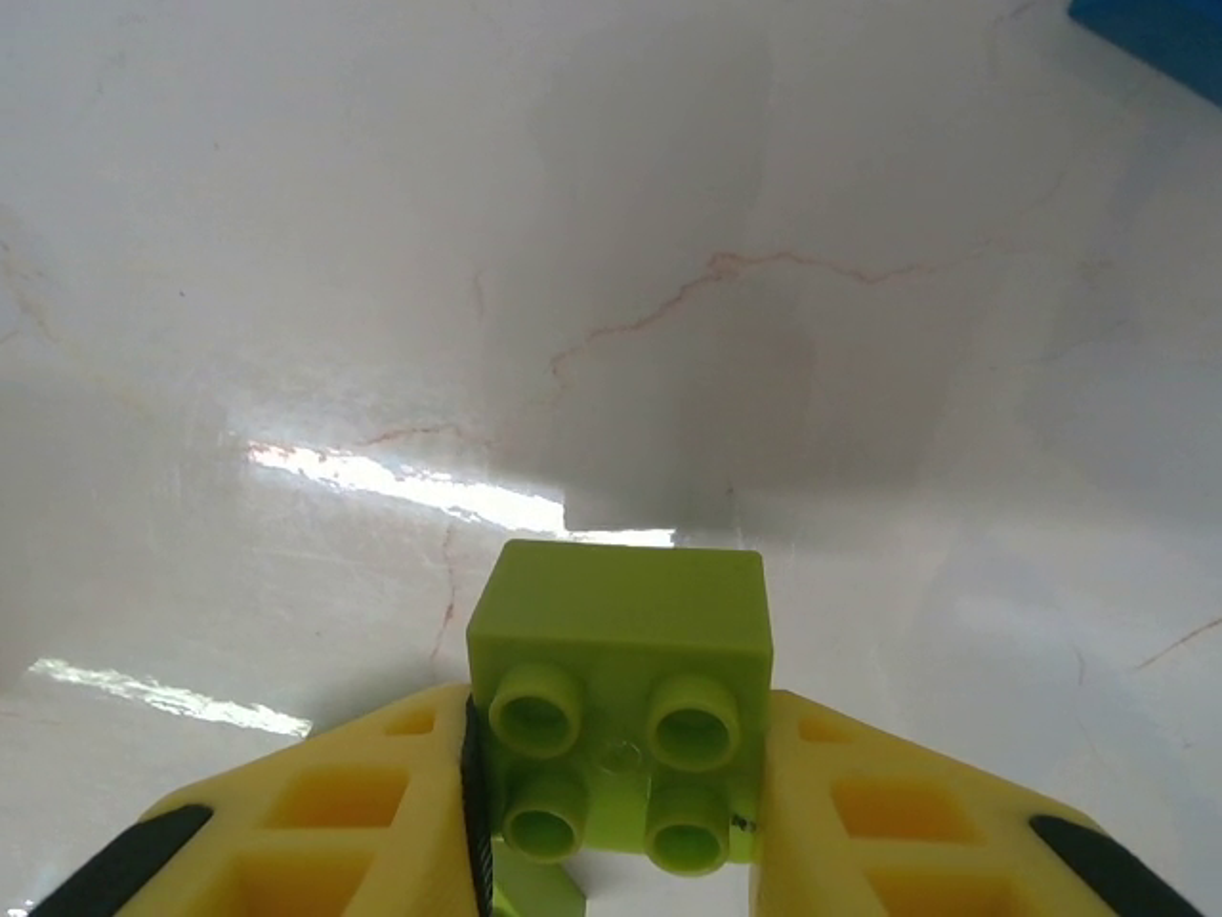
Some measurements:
[request] Is the small lime green lego brick near 527,889 a place that the small square lime-green plastic brick near 621,660 reaches by moving closer to the camera or farther from the camera?
[reply] Farther.
[request] The small square lime-green plastic brick near 621,660 wider than 0.6 in?
[reply] Yes.
[request] So to get the small lime green lego brick near 527,889 to the small blue brick near 1173,37, are we moving it closer to the camera or farther from the camera?
[reply] Closer.
